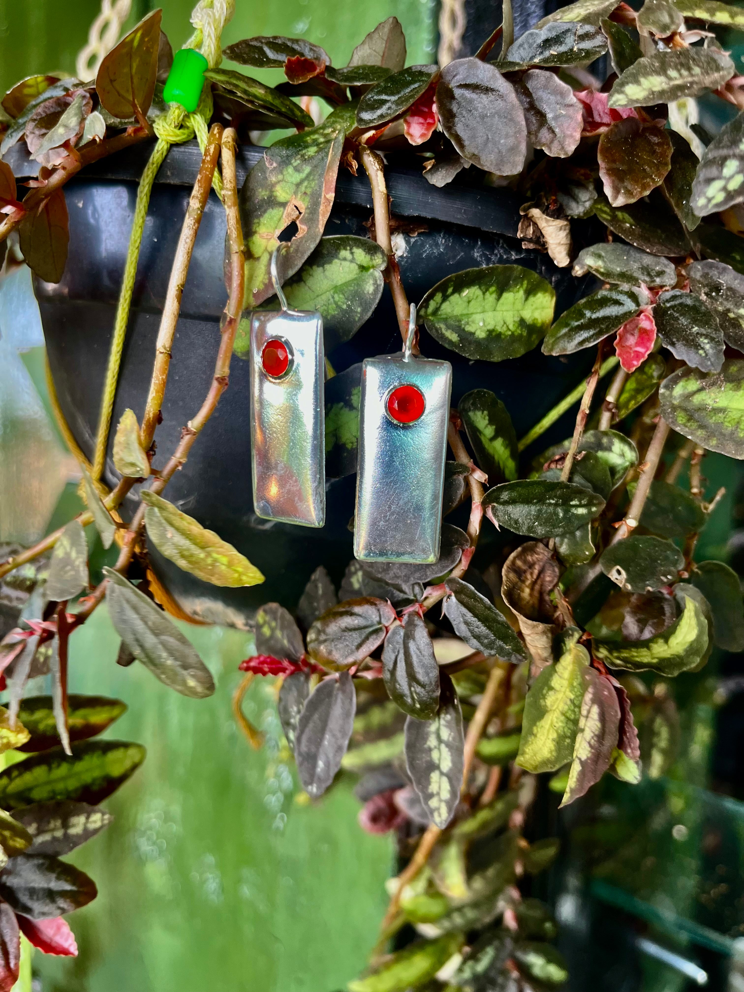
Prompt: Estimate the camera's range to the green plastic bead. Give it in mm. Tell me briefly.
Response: About 189 millimetres.

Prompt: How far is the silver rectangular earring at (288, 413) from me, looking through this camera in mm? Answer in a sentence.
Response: The depth is 178 millimetres.

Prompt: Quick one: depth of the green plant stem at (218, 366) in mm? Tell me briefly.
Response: 184 millimetres.

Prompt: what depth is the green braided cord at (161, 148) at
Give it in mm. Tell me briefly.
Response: Somewhere near 188 millimetres.

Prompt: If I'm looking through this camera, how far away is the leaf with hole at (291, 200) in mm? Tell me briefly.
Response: Approximately 181 millimetres.

